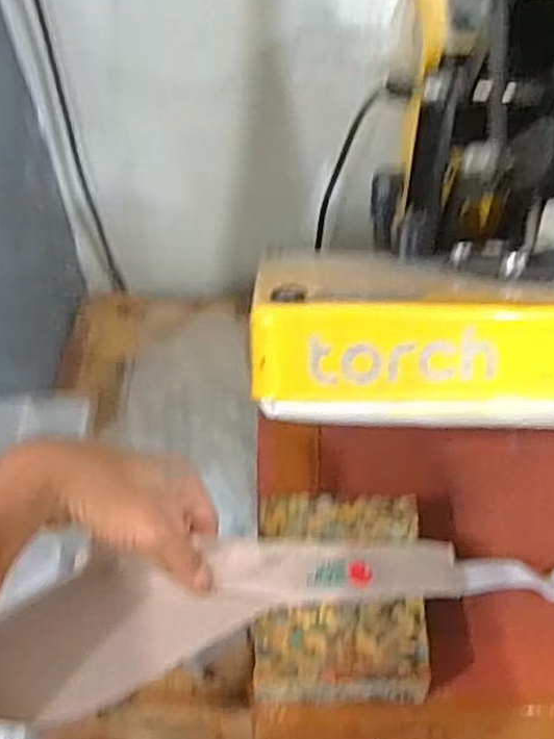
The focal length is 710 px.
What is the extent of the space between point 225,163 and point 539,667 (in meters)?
0.60

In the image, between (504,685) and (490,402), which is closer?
(490,402)

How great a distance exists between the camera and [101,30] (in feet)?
2.41

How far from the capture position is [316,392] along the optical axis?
263 millimetres

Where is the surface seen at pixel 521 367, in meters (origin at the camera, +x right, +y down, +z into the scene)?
(0.090, 0.001, 0.260)

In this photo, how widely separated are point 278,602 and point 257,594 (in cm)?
1.4

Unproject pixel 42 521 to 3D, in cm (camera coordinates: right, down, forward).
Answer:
(-12.1, 8.3, 37.8)

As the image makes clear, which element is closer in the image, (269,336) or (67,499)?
(269,336)

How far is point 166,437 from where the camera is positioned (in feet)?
2.42

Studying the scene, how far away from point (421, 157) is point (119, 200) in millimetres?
337

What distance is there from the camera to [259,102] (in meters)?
0.78

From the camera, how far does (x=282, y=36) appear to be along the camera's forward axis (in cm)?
73.8

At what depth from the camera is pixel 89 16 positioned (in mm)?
725

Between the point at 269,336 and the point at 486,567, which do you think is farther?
the point at 486,567

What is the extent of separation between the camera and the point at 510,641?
1.443 feet

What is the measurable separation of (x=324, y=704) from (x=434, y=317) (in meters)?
0.27

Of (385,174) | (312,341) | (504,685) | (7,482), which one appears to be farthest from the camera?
(385,174)

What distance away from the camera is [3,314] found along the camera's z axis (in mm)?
718

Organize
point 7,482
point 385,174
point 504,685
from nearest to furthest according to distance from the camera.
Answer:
point 7,482 < point 504,685 < point 385,174

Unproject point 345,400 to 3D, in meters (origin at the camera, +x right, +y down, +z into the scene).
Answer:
(0.026, 0.013, 0.264)

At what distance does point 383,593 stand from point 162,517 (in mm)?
145

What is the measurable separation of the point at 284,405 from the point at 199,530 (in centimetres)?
21.3

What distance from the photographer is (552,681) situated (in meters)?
0.43
